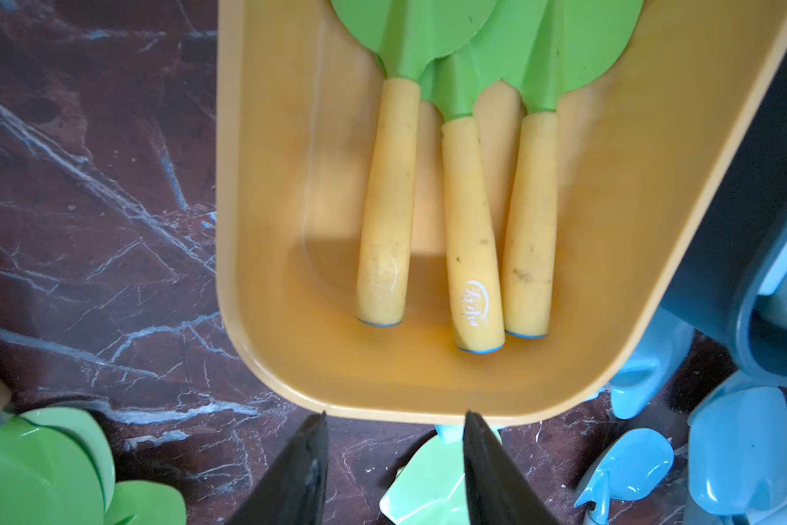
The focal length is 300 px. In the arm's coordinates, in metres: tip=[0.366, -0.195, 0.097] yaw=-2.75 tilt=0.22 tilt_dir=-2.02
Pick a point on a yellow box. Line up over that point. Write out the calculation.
Yellow box: pixel (247, 273)
Where the gripper would land: (376, 335)
Offset right in the picture ≈ -0.046 m
Offset up in the picture ≈ 0.043 m
Picture right, in the arm's axes = (cos(yaw), sin(yaw)) = (cos(-2.75), sin(-2.75)) = (-0.924, -0.382)
Picture up, in the arm's axes = (-sin(yaw), cos(yaw)) = (0.382, -0.924)
Move = offset right × picture right + offset up × picture up = -0.046 × (-0.924, -0.382) + 0.043 × (0.382, -0.924) = (0.059, -0.022) m
Target = tip + move = (0.366, -0.195) + (0.059, -0.022) = (0.425, -0.217) m
Length of the move = √(0.059² + (-0.022)²) = 0.063 m
Lined up before the move (within 0.02 m)? 0.063 ≥ 0.02, so no
